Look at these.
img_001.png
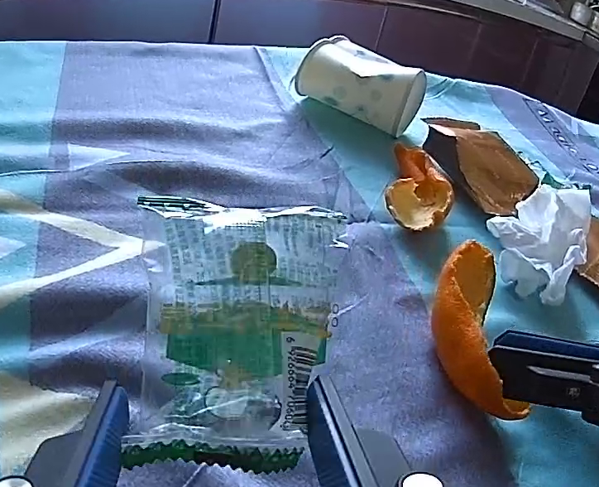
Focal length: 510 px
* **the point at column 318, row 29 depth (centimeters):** 75
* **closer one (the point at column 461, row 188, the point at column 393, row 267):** point at column 393, row 267
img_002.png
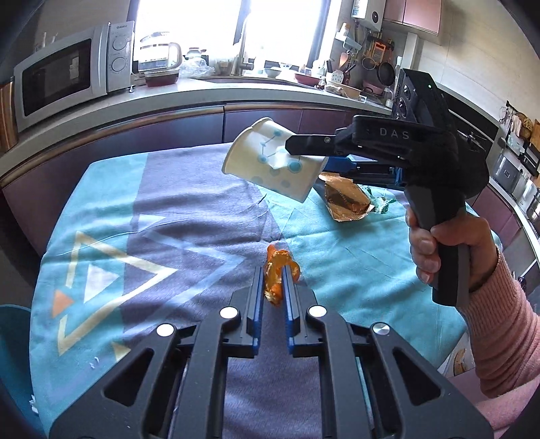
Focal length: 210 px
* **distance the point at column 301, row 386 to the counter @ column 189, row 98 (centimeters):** 60
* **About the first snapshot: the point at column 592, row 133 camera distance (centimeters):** 58
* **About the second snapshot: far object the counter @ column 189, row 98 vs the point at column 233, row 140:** point at column 233, row 140
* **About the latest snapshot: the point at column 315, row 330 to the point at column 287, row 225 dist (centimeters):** 18
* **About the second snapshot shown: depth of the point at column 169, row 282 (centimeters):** 16
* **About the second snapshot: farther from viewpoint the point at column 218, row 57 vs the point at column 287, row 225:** point at column 218, row 57
